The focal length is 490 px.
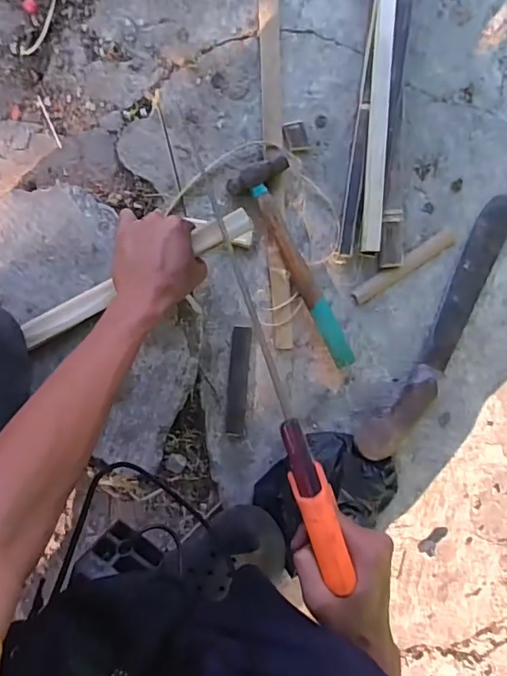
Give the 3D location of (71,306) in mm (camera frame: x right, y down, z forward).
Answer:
(-214, -36, 572)

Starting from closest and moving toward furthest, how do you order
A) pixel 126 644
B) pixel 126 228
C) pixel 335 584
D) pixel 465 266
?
pixel 126 644 < pixel 335 584 < pixel 126 228 < pixel 465 266

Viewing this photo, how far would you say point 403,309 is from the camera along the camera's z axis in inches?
27.09

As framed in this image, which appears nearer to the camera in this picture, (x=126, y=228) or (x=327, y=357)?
(x=126, y=228)

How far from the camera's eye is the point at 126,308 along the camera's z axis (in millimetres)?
484

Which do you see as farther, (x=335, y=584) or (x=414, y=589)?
(x=414, y=589)

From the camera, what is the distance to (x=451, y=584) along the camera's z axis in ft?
2.446

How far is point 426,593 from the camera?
0.738m

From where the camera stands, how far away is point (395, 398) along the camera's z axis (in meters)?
0.696

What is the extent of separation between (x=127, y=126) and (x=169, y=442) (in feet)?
1.358

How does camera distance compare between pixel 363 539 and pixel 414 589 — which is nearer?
pixel 363 539

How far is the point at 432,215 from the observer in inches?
27.12

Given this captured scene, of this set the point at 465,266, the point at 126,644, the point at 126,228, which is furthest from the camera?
the point at 465,266

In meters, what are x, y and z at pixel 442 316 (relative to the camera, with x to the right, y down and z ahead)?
(0.258, -0.029, 0.692)

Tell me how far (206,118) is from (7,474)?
0.492 meters

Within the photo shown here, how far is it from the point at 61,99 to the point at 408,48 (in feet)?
1.451

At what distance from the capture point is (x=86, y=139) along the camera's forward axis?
62.0 centimetres

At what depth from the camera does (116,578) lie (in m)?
0.374

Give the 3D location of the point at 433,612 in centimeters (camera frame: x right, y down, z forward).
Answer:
(27.1, 41.5, 74.3)

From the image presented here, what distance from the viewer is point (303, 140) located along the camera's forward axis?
0.646m

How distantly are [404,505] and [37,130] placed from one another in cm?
70.8

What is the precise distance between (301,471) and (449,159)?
0.491 m

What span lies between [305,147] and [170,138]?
0.172m
